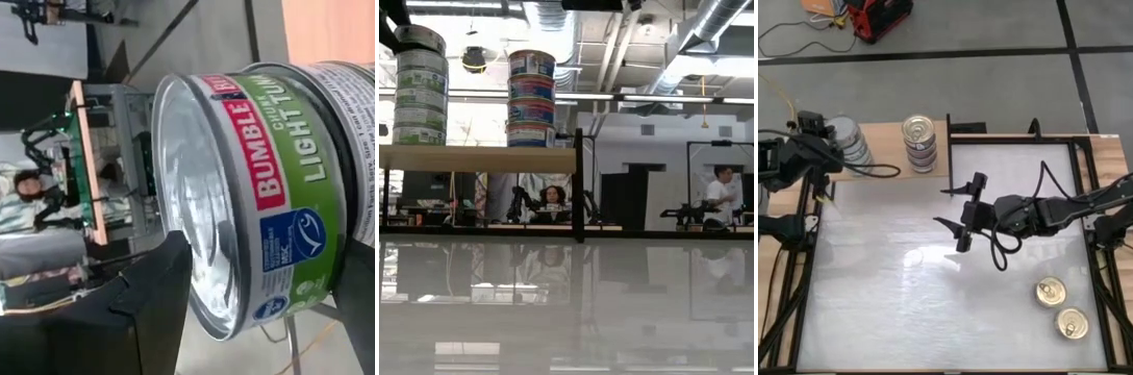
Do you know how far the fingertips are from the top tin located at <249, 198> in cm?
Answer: 3cm
